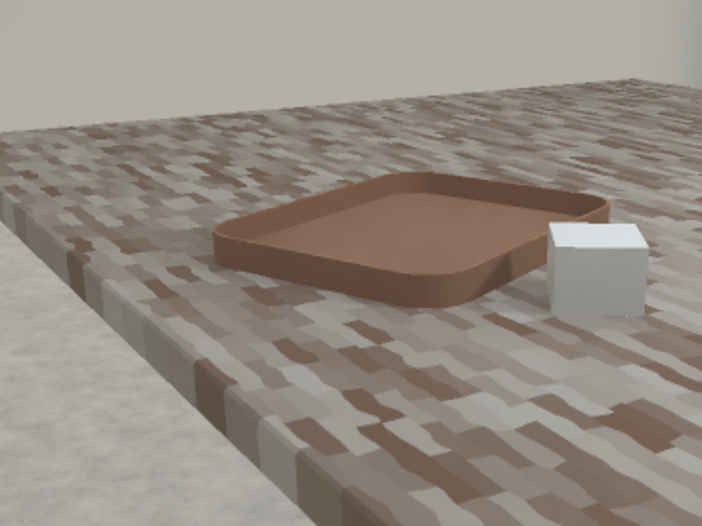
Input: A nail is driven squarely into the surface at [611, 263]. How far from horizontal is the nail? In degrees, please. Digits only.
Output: 0
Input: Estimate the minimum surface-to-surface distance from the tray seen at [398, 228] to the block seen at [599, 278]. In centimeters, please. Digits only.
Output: 2.3
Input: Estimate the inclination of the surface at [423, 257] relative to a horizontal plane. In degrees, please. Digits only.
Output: 0
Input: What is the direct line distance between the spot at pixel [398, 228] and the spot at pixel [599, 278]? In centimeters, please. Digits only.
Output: 22.3
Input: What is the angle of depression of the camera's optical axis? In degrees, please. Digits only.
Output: 16
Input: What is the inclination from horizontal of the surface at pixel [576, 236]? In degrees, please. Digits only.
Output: 0
